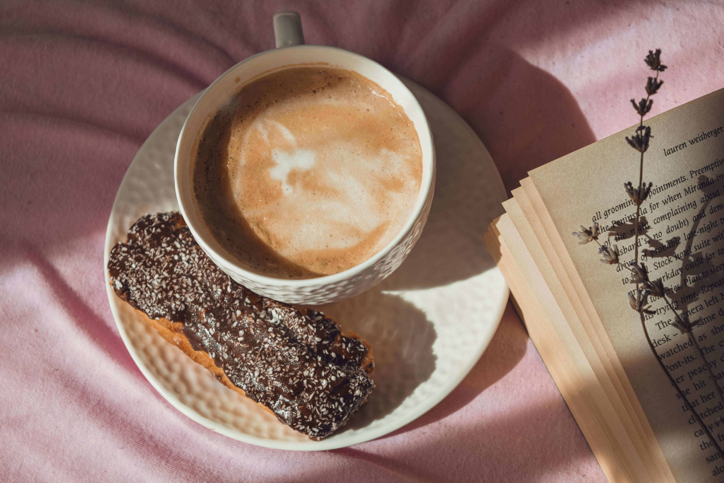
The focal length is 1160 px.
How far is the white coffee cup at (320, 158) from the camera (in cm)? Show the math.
Opposite edges: (206, 91), (409, 252)
Real span ≈ 9.6 cm
Apparent span = √((409 - 206)² + (252 - 91)²) = 259 px
Depth = focal length × real span / apparent span = 1160 × 9.6 / 259 = 43.0 cm
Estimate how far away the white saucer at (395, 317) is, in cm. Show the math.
Opposite edges: (106, 285), (507, 285)
Real span ≈ 15.9 cm
Apparent span = 507 - 106 = 401 px
Depth = focal length × real span / apparent span = 1160 × 15.9 / 401 = 46.0 cm
